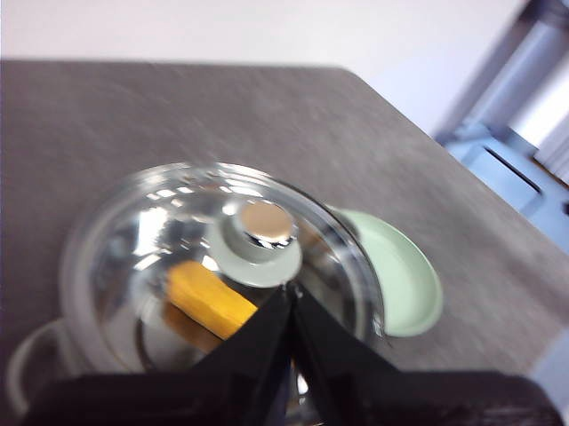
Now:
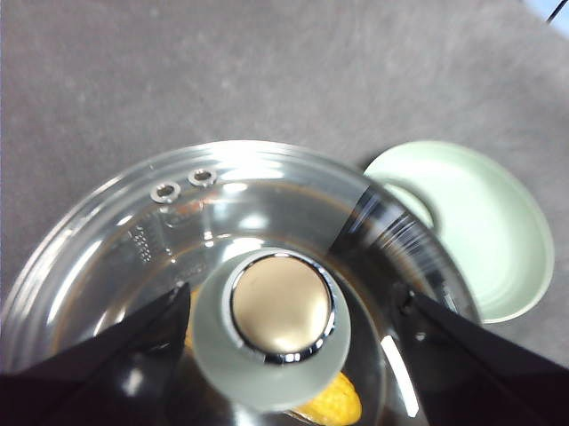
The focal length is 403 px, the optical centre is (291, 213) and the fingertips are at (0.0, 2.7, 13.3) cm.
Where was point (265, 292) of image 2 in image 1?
[258, 216]
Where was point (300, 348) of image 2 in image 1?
[272, 241]
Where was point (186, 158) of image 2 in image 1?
[202, 166]
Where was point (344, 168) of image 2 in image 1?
[303, 193]
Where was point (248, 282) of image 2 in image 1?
[249, 210]
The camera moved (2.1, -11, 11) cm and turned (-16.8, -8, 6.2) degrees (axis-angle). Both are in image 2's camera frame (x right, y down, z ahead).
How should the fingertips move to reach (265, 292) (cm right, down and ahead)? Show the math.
Match in image 1: (258, 216)
Lens distortion: small
Without the rotation = (258, 216) rotated by (16.8, 8, -6.2) degrees = (308, 95)
Shift in y = 95 - 292 = -197 px
Pixels from centre = 95 - 213 = -118 px
Depth = (focal length · move down - pixels from centre · move ahead) / shift = (403 · (-11) - (-118) · 11) / (-197) = (-4433 - (-1298)) / (-197) = -3135 / (-197) = 15.9 cm
Right of the camera = (x - centre x) · depth / focal length = (265 - 291) · 15.9 / 403 = -1.0 cm
Down from the camera = (y - centre y) · depth / focal length = (292 - 213) · 15.9 / 403 = 3.1 cm
Offset = (right, down, depth) - fingertips = (-1.0, 3.1, 15.9) - (0.0, 2.7, 13.3) = (-1.0, 0.4, 2.6) cm
Is that point where the fingertips would close? no
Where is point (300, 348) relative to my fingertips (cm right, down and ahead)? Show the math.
Match in image 1: (272, 241)
Lens distortion: small
Without the rotation = (272, 241) rotated by (16.8, 8, -6.2) degrees = (326, 120)
Shift in y = 120 - 348 = -228 px
Pixels from centre = 120 - 213 = -93 px
Depth = (focal length · move down - pixels from centre · move ahead) / shift = (403 · (-11) - (-93) · 11) / (-228) = (-4433 - (-1023)) / (-228) = -3410 / (-228) = 15.0 cm
Right of the camera = (x - centre x) · depth / focal length = (300 - 291) · 15.0 / 403 = 0.3 cm
Down from the camera = (y - centre y) · depth / focal length = (348 - 213) · 15.0 / 403 = 5.0 cm
Offset = (right, down, depth) - fingertips = (0.3, 5.0, 15.0) - (0.0, 2.7, 13.3) = (0.3, 2.3, 1.7) cm
Is that point where the fingertips would close? no
